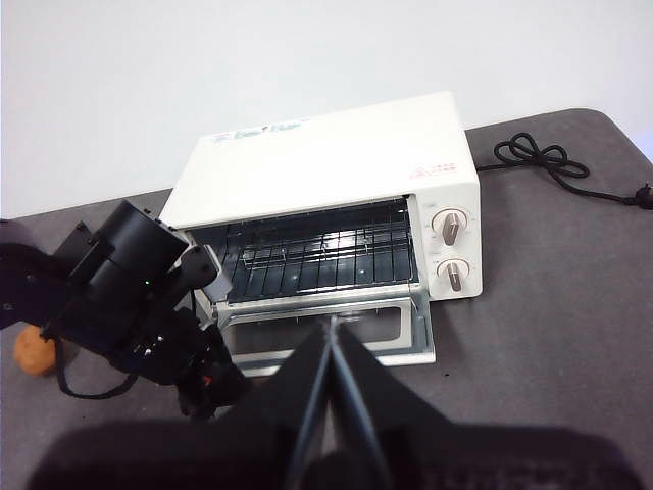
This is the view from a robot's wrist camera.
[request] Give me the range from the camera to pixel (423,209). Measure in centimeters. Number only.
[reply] 48.7
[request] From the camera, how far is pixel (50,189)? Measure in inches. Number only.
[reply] 39.0
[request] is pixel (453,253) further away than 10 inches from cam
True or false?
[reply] true
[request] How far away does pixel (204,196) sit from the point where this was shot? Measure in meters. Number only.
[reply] 0.548
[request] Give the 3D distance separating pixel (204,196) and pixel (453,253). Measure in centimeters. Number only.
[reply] 29.9
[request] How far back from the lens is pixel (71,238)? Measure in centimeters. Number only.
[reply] 36.5
